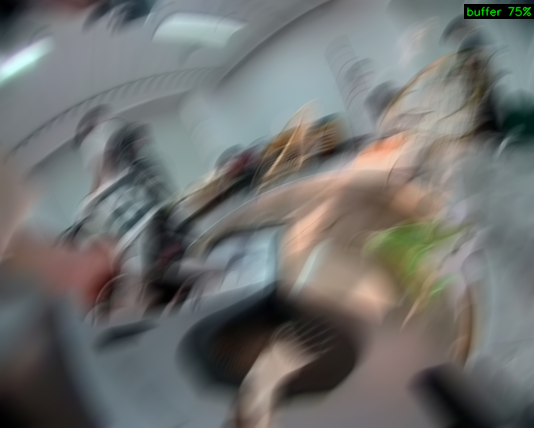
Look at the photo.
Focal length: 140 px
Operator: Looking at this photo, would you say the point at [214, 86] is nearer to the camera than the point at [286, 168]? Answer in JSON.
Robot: {"result": false}
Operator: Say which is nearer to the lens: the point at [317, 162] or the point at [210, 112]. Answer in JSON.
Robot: {"result": "point at [317, 162]"}
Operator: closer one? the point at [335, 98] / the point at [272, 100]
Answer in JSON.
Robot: {"result": "point at [335, 98]"}
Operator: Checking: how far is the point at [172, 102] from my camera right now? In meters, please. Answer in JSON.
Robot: {"result_m": 2.47}
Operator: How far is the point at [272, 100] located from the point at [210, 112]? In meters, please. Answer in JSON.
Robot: {"result_m": 1.49}
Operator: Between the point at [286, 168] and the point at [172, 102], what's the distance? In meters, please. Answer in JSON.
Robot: {"result_m": 3.56}
